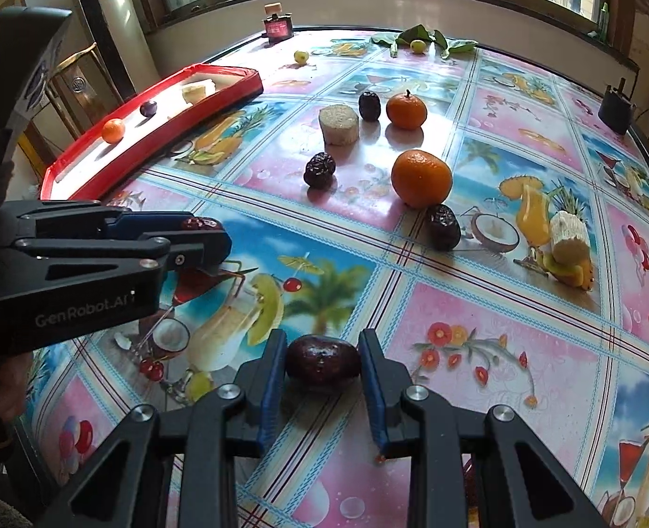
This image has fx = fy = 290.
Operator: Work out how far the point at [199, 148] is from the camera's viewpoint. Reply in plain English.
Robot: Close to 24.0 centimetres.
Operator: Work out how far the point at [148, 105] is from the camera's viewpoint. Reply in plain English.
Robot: Close to 30.0 centimetres.
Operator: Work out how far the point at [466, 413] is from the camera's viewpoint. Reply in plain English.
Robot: Close to 7.0 centimetres.
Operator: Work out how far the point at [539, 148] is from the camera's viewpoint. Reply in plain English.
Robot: Close to 19.4 centimetres.
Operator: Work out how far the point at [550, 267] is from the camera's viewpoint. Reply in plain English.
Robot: Close to 13.3 centimetres.
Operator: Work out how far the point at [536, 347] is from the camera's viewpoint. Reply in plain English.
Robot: Close to 11.2 centimetres.
